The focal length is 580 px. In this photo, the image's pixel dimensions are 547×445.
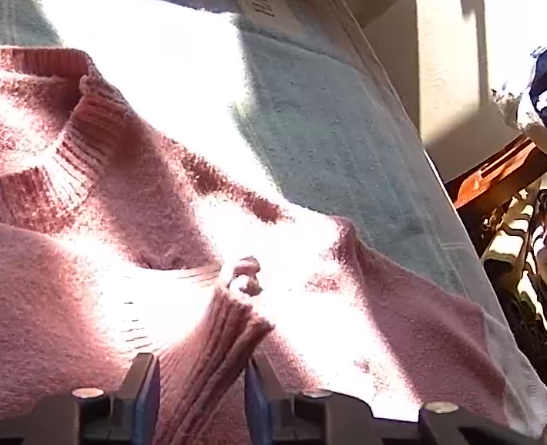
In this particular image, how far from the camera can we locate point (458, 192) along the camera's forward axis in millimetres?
1104

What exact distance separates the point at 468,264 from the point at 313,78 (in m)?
0.216

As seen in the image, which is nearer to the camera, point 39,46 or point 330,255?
point 39,46

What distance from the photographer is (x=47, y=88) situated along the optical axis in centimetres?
22.8

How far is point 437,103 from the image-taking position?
1.592 meters

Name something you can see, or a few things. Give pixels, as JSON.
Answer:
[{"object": "ribbed sleeve cuff", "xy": [217, 328]}]

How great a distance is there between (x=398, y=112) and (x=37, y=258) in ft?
1.548

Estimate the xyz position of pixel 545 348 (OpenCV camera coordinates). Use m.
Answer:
(0.471, 0.209, 0.891)

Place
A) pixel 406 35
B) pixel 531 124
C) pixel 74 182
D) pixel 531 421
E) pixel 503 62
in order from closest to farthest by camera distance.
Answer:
pixel 74 182, pixel 531 421, pixel 531 124, pixel 503 62, pixel 406 35

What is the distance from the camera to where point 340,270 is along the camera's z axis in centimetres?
31.5

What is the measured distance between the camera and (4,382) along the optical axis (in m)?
0.155

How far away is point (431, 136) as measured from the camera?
5.263 feet

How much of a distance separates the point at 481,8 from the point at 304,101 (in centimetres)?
133.0

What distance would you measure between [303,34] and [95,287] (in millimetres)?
362

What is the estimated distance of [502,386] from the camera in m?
0.398

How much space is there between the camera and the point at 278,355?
253mm

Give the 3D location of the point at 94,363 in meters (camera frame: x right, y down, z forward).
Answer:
(-0.060, 0.048, 0.183)

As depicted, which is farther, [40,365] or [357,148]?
[357,148]
